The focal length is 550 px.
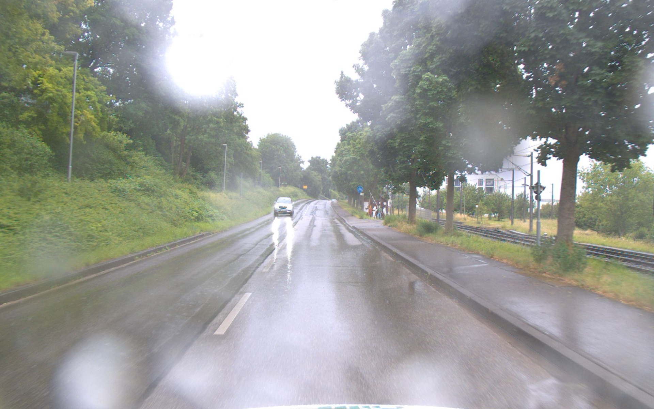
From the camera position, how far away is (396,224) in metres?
30.2

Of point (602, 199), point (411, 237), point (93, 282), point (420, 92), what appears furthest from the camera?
point (602, 199)

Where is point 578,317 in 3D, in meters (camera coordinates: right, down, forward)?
(3.09, 1.39, 6.88)

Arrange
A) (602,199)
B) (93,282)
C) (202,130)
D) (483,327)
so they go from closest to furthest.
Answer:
(483,327)
(93,282)
(202,130)
(602,199)

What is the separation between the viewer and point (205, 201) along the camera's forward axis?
34.2 metres

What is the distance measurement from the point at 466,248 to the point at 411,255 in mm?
2158

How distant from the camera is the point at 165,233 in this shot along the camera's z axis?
19007 millimetres

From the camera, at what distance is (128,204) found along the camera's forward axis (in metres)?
20.9

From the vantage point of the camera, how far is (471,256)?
47.3 feet

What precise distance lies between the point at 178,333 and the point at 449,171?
641 inches

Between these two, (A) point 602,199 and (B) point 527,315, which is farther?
(A) point 602,199

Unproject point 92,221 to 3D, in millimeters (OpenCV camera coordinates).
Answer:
(-6751, 543, 15455)

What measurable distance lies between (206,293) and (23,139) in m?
18.7

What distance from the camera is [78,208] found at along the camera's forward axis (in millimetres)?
15448

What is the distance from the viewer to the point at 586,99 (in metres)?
9.82

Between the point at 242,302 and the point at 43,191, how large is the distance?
31.7 feet

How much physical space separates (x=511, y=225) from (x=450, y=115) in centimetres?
4729

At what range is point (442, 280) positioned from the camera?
35.0 feet

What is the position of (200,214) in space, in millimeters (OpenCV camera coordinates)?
(-6509, 638, 27065)

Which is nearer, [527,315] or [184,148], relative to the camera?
[527,315]

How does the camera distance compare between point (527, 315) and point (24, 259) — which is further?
point (24, 259)

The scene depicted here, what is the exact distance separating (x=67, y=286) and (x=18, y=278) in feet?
3.51

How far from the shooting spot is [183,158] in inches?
2238
